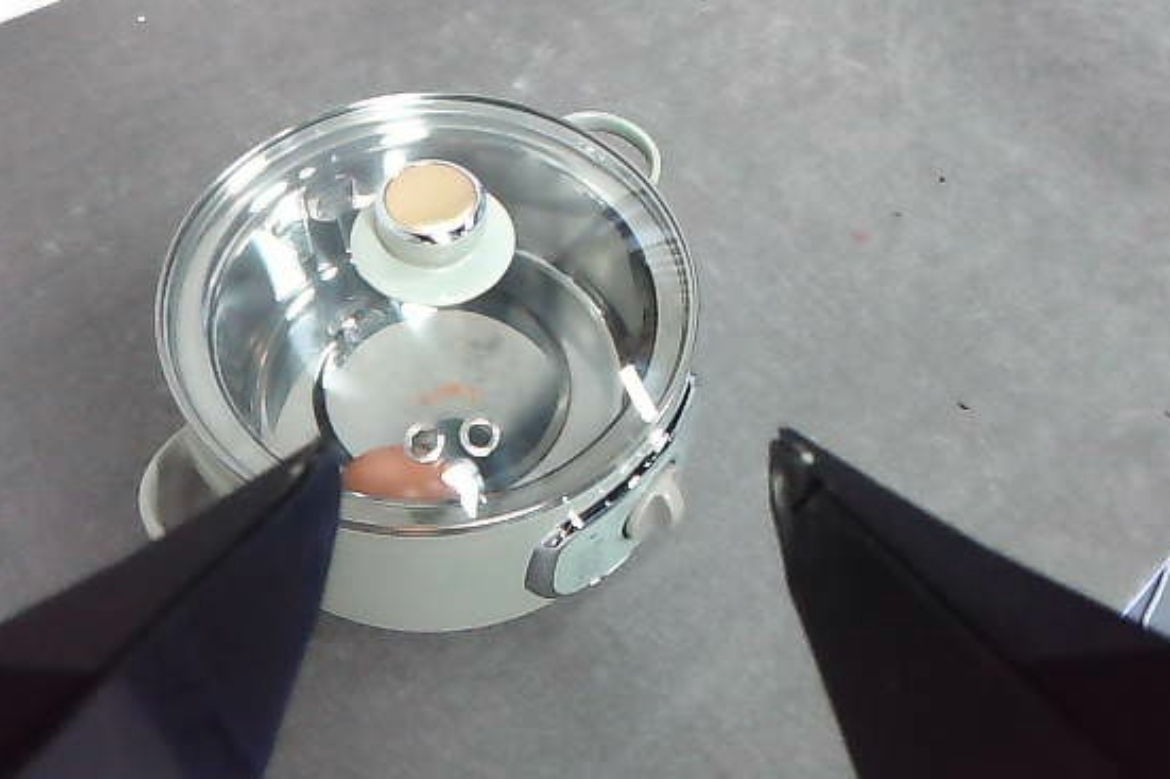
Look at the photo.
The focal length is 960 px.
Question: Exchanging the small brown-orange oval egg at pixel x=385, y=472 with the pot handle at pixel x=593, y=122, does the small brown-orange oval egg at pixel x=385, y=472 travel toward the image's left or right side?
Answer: Right

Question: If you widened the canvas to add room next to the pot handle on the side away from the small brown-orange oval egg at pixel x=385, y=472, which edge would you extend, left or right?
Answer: Right

